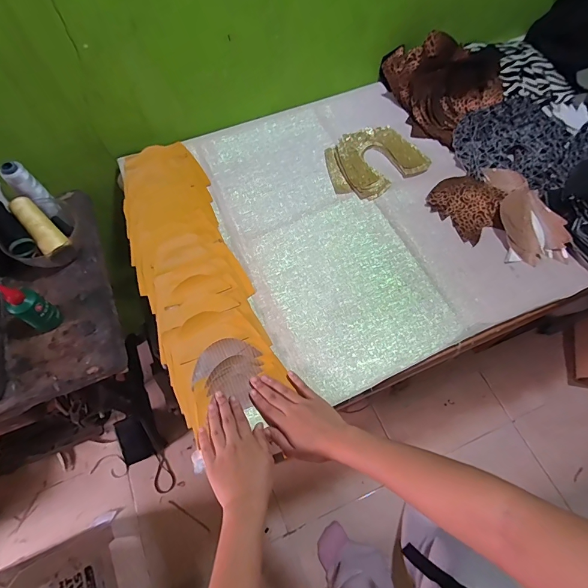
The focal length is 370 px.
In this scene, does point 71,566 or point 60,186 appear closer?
point 60,186

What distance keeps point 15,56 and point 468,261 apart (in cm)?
79.1

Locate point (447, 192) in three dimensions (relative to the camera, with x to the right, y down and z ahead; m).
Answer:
(0.290, -0.192, 0.694)

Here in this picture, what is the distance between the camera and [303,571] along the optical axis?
106.3cm

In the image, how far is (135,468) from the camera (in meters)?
1.18

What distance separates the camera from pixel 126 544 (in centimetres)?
108.8

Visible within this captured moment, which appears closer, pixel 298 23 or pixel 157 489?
pixel 298 23

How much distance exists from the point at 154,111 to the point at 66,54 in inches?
6.17

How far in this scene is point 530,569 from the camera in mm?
286

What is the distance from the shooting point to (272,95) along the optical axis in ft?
2.52

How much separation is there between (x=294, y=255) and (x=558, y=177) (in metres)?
0.52

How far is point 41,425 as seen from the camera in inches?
47.42

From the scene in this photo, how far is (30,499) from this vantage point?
1.17m

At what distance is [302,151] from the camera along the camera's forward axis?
761 millimetres

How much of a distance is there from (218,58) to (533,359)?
1342mm

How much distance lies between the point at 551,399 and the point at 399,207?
102.0cm

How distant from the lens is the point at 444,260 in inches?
25.28

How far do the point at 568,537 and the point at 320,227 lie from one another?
52.7cm

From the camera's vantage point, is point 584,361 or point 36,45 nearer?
point 36,45

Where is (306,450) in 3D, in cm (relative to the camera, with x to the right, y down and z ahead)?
(1.6, 20.4, 48.0)

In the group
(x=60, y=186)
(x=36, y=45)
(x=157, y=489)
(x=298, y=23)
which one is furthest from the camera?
(x=157, y=489)

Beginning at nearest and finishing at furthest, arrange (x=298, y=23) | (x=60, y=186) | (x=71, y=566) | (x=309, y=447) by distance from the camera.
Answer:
1. (x=309, y=447)
2. (x=298, y=23)
3. (x=60, y=186)
4. (x=71, y=566)

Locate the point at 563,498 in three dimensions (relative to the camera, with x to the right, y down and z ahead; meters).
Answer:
(0.820, 0.623, 1.123)
